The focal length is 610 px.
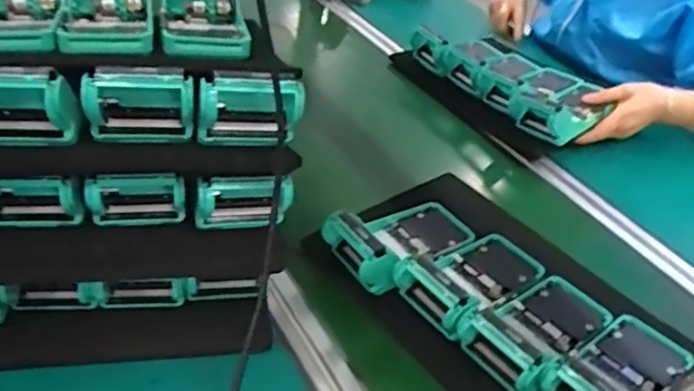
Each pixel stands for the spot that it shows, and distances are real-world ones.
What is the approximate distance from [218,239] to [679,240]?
3.047 ft

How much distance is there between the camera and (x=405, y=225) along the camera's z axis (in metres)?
0.714

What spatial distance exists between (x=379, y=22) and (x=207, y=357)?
0.946m

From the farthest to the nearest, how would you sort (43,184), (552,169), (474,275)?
(552,169)
(474,275)
(43,184)

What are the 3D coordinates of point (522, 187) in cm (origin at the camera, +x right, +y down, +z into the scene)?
(25.9, -1.2, 91.0)

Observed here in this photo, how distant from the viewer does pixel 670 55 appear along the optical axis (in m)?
1.016

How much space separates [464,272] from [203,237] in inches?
11.22

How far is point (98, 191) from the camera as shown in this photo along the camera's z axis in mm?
487

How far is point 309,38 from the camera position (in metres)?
1.273

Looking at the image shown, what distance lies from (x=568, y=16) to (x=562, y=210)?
403 mm

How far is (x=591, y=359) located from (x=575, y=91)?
474mm

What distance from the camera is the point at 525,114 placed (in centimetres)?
87.1

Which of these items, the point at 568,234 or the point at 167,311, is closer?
the point at 167,311

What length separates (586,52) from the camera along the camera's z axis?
1.080 metres

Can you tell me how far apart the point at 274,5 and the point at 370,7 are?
24.6cm

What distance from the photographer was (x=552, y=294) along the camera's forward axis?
0.647 m

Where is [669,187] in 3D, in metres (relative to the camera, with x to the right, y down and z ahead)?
(0.569, -0.015, 1.103)

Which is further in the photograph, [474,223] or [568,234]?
[568,234]

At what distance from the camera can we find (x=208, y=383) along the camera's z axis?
21.21 inches

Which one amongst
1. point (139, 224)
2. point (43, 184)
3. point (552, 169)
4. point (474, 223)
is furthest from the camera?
point (552, 169)

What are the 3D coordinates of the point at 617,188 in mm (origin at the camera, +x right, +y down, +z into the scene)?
(485, -13, 1116)

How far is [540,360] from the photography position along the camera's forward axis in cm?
51.4

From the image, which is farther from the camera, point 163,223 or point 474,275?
point 474,275
